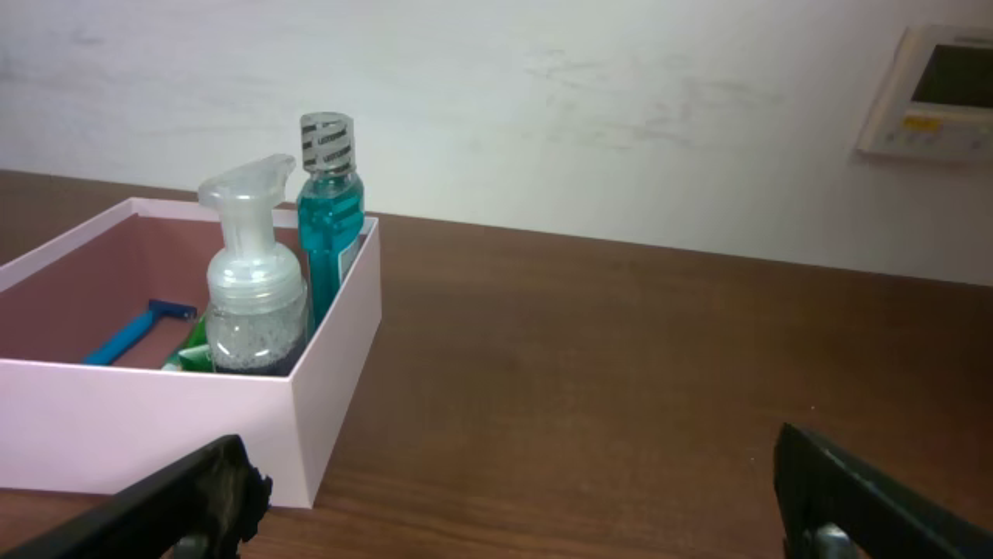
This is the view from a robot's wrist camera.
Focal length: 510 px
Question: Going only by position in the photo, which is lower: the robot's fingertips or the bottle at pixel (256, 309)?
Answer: the robot's fingertips

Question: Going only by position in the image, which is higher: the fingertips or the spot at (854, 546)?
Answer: the fingertips

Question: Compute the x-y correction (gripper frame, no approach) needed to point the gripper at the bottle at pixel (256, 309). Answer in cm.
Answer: left by 11.0 cm, down by 3.9 cm

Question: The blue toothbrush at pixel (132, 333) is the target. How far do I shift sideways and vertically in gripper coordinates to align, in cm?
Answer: left by 26.9 cm, down by 12.0 cm

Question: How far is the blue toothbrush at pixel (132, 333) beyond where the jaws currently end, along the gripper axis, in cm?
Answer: 24.7 cm

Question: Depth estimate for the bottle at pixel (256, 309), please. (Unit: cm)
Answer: 23.3 cm

